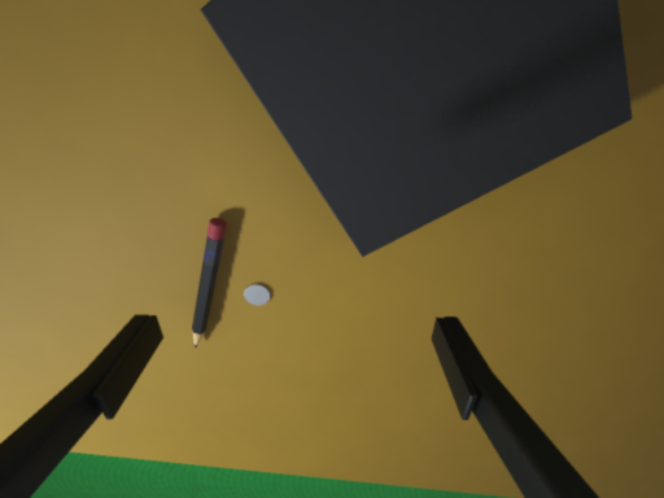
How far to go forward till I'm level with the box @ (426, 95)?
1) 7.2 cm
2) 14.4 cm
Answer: 1) 7.2 cm
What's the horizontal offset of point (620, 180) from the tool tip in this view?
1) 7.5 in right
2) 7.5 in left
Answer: 1) 7.5 in right
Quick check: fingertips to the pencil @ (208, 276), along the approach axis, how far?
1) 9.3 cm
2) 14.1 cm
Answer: 1) 9.3 cm
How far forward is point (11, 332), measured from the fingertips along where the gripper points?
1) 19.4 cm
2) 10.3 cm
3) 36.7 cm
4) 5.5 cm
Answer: 2) 10.3 cm
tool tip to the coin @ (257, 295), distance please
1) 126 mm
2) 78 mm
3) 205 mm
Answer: 1) 126 mm
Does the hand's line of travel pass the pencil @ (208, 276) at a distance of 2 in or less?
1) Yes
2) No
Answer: 2) No
